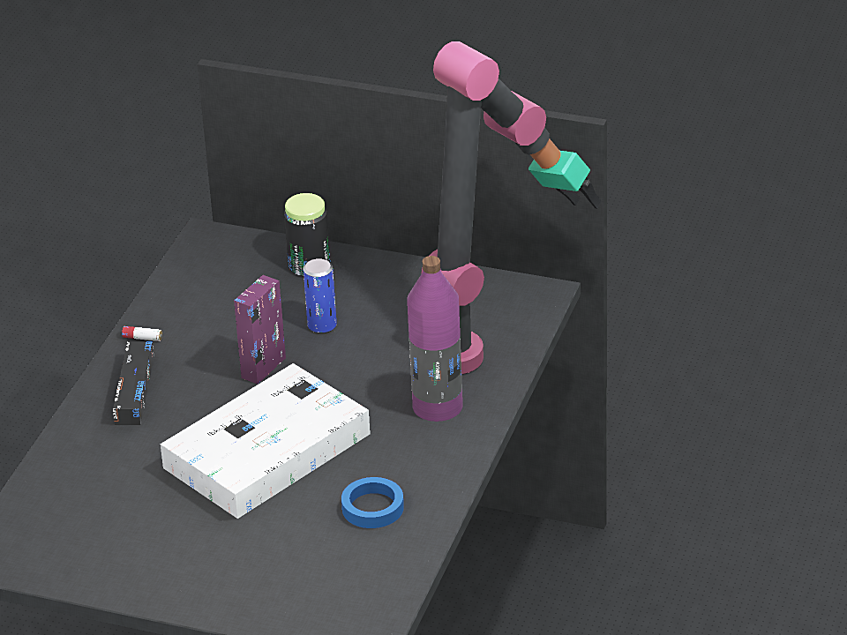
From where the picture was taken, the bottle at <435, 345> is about four hundred eighty-five centimetres away.
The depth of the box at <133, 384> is five hundred one centimetres.
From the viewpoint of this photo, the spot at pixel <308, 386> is four hundred ninety-six centimetres away.
